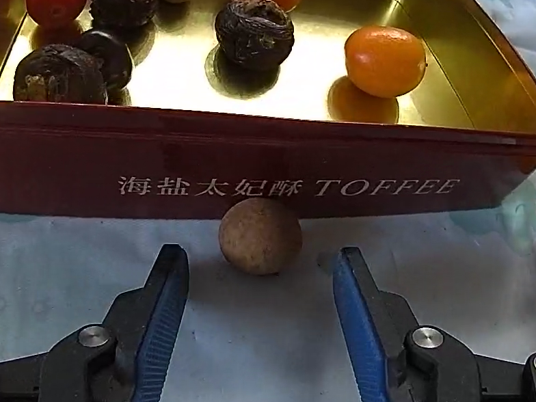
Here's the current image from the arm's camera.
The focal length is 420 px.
Query: Is the width of the small brown round fruit at <258, 236> larger than 1.3 cm?
Options: No | Yes
Result: Yes
Query: What camera-frame translation would place the small brown round fruit at <258, 236> exactly where the red toffee tin at <188, 165> is (left/right, up/down, forward/back)?
Options: left 2 cm, up 2 cm and back 0 cm | left 2 cm, down 2 cm and back 0 cm
Result: left 2 cm, up 2 cm and back 0 cm
